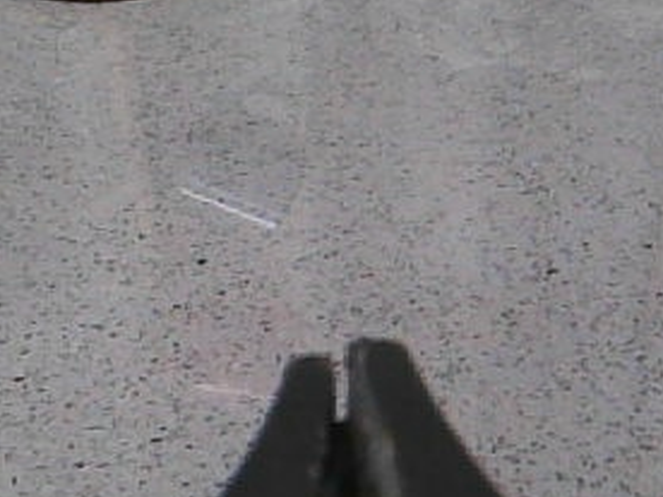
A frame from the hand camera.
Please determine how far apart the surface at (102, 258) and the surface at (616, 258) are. 16.6 cm
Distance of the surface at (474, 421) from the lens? 31.7 cm
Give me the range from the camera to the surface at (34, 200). 41.6 cm
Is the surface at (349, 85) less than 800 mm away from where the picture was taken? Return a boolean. true
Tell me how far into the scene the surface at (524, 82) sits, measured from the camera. 48.6 cm
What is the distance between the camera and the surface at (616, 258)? 37.7 cm
